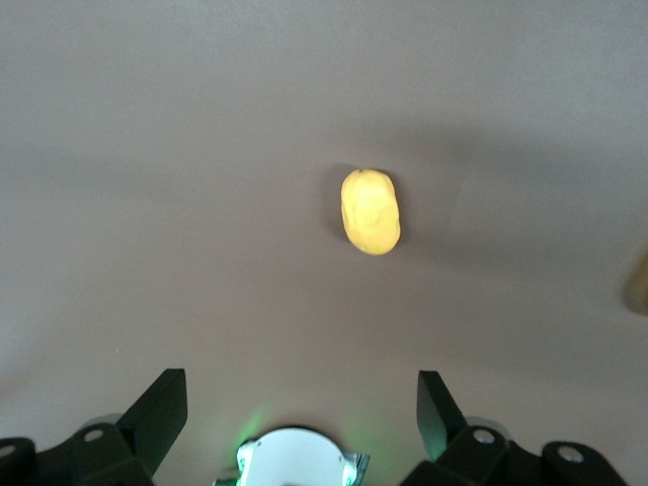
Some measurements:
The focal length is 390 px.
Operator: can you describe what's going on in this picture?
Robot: a yellow, rounded oblong object sits by itself on a plain greyish surface, with soft shadows around it. two black gripper fingers come in from the bottom corners, with a rounded white part and a bit of green glow between them. part of a brownish object is just visible at the right edge.
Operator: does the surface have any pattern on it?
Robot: no, it looks plain, with just some soft shadows and a faint sheen.
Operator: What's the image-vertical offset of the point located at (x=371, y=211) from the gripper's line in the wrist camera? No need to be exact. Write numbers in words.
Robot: up seventy-eight millimetres
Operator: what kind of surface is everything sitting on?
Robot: a plain, smooth greyish surface
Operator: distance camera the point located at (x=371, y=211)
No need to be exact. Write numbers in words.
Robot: three hundred fifty-four millimetres
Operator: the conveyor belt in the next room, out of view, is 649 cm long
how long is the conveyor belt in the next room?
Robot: it's 649 cm long.
